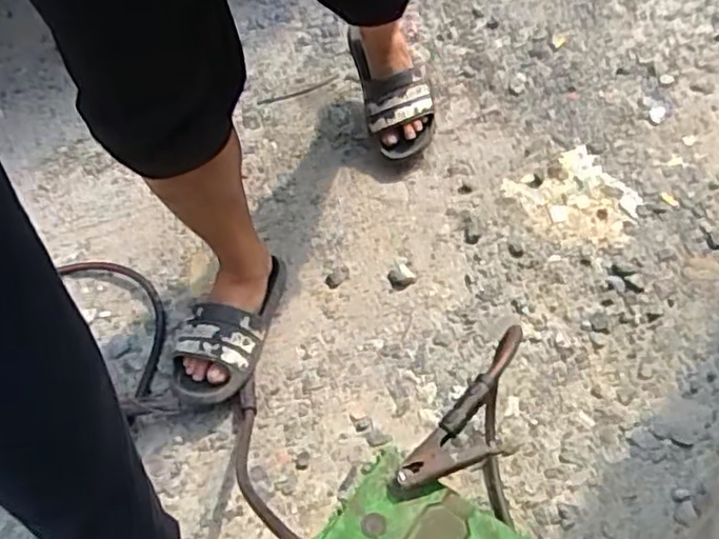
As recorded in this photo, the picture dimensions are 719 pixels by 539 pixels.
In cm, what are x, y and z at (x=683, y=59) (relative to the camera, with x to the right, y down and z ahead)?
(55.9, -36.2, 121.0)

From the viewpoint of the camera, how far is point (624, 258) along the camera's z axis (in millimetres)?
1015

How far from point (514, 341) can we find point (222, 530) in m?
0.42

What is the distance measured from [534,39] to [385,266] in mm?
554

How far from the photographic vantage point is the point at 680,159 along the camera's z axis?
110.2 cm

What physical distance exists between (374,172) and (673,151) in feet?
1.56

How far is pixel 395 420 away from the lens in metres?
0.92

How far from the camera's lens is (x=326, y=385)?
37.55 inches

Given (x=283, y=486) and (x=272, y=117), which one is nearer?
(x=283, y=486)

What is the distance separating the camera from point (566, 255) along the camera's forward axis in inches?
40.66

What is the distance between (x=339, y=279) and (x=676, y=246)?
0.49 meters

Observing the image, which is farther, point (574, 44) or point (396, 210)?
point (574, 44)

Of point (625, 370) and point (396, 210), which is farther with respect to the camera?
point (396, 210)

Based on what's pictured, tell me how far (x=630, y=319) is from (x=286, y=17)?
2.959 ft

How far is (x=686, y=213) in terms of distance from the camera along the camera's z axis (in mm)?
1043

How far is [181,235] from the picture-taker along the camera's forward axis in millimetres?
1122

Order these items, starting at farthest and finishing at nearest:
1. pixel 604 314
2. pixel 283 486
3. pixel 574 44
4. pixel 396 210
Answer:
pixel 574 44 > pixel 396 210 > pixel 604 314 > pixel 283 486

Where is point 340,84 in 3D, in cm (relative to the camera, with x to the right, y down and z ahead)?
(-3.5, -33.9, 128.7)

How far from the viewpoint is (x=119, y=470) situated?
42.9cm

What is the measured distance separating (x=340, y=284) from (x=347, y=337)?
0.09 m

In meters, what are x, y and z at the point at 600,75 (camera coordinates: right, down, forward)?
(0.418, -0.337, 1.218)

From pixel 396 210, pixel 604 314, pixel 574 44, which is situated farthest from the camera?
pixel 574 44

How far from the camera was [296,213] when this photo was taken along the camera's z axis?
1.14 metres
